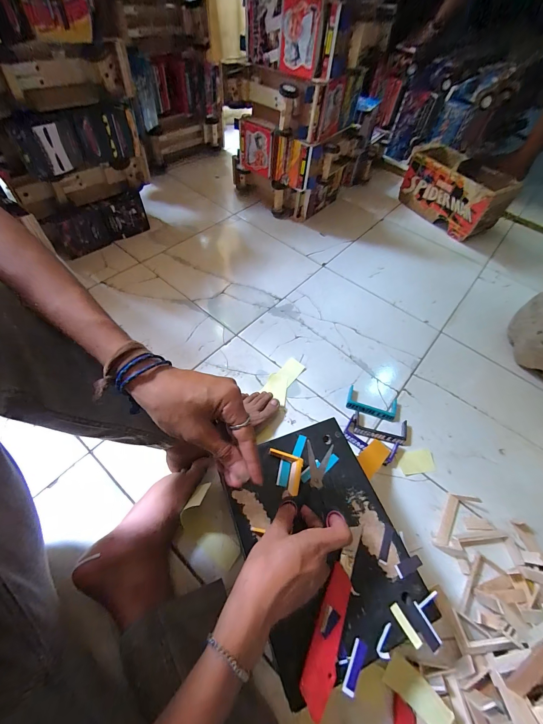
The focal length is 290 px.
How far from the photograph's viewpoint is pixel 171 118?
1.015 meters

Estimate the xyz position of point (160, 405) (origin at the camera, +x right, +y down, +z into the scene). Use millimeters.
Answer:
(-99, 39, 257)

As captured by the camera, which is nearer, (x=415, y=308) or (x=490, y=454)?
(x=490, y=454)

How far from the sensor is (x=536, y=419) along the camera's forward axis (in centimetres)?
64.1

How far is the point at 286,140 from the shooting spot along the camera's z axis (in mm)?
817

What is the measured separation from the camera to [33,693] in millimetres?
284

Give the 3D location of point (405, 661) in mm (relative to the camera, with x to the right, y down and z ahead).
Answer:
(188, 422, 406)

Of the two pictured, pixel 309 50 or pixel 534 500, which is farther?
pixel 309 50

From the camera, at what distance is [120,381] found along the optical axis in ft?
0.840

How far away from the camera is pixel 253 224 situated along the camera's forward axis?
0.988m

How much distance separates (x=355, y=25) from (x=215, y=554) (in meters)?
1.104

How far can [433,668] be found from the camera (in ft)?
1.339

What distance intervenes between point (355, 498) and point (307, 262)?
0.714 meters

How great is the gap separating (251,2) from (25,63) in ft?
1.609

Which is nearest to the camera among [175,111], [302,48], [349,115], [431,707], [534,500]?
[431,707]

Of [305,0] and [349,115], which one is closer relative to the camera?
[305,0]

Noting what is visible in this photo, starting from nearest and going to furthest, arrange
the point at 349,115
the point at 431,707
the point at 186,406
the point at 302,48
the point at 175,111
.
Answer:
the point at 186,406 < the point at 431,707 < the point at 302,48 < the point at 349,115 < the point at 175,111

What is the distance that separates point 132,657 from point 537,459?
2.554ft

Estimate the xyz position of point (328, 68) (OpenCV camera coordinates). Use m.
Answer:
(0.137, -0.702, 0.690)

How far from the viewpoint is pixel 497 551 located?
0.494 meters

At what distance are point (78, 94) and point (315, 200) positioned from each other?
0.687 meters

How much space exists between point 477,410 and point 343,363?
31.6cm

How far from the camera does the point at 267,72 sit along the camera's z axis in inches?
29.27
